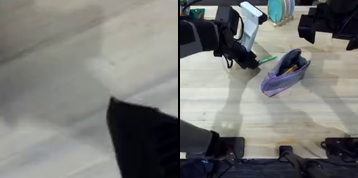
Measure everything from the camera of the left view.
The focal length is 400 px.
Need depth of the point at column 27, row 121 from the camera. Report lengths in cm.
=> It's about 40.6 cm away.
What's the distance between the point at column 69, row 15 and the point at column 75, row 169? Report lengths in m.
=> Straight line: 0.168 m.
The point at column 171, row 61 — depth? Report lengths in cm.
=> About 44.1 cm from the camera.
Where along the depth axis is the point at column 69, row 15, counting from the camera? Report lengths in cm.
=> 39.0 cm.
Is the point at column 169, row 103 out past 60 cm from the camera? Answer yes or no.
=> No
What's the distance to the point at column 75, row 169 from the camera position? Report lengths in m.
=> 0.441 m.
